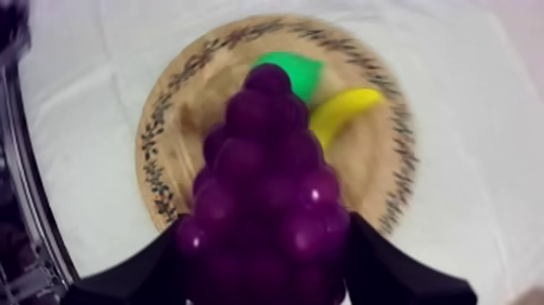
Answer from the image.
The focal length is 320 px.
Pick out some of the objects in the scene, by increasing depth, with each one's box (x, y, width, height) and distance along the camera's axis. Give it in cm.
1. green object: [254, 52, 69, 53], 29.2 cm
2. yellow banana: [310, 88, 73, 64], 30.1 cm
3. round wooden plate: [136, 15, 281, 219], 32.9 cm
4. white cloth: [21, 0, 523, 305], 33.4 cm

